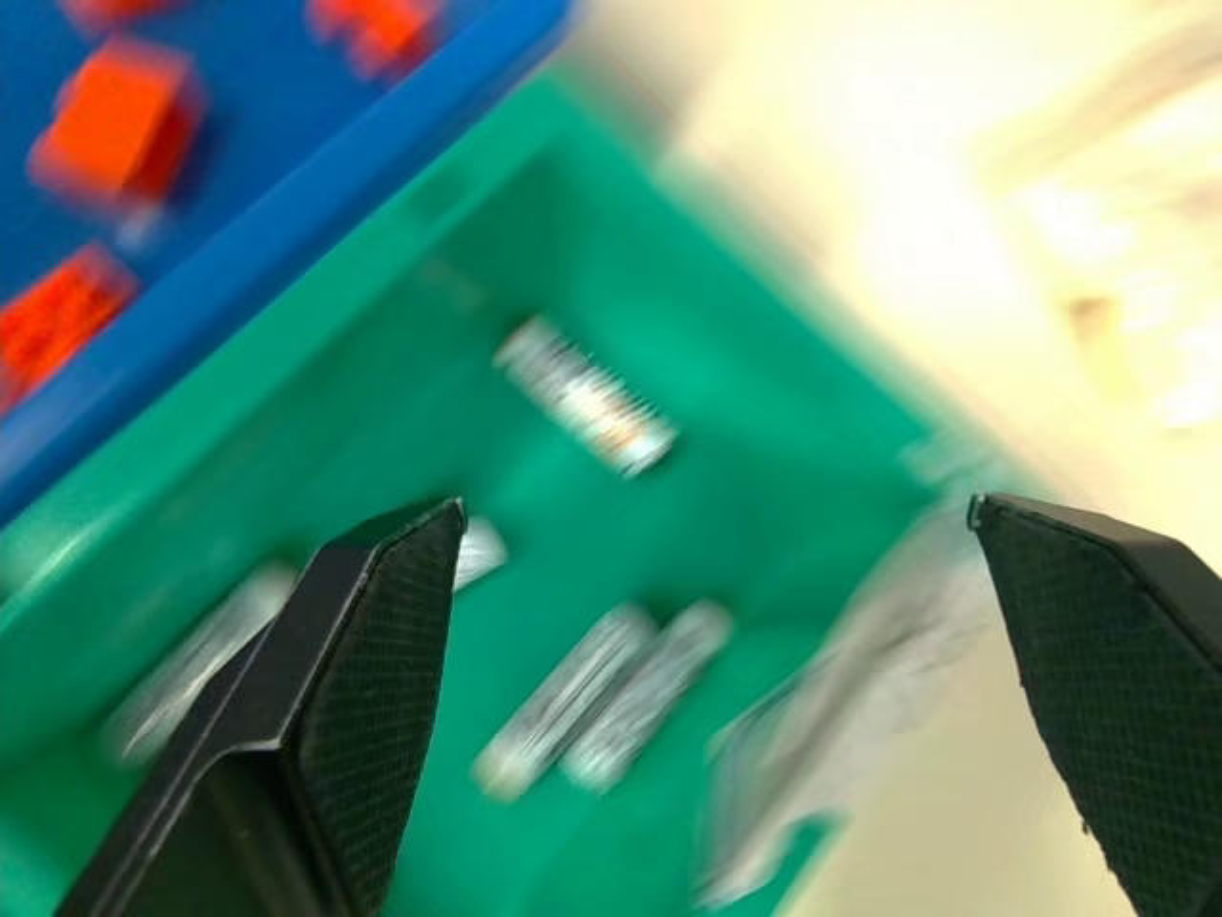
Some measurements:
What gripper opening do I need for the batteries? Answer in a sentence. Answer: A grasp on the batteries requires a jaw opening of about 0.020 meters.
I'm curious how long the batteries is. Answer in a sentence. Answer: End to end, the batteries spans about 0.053 meters.
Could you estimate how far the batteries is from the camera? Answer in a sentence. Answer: The camera is separated from the batteries by 0.206 meters.
